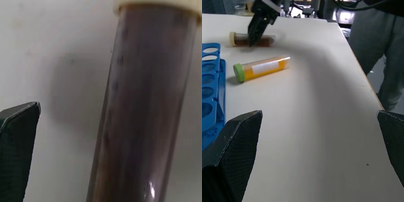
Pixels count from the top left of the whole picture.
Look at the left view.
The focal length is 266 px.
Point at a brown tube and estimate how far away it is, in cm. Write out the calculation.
Position in the image: (149, 105)
Endpoints: (103, 102), (179, 113)
Size in the image = sqrt((179 - 103)^2 + (113 - 102)^2) = 77 px
True size ≈ 2.8 cm
Distance = focal length * true size / size in the image = 266 * 2.8 / 77 = 9.7 cm
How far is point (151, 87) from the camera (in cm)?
9.1
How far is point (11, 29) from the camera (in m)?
0.130
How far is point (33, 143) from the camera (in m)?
0.091
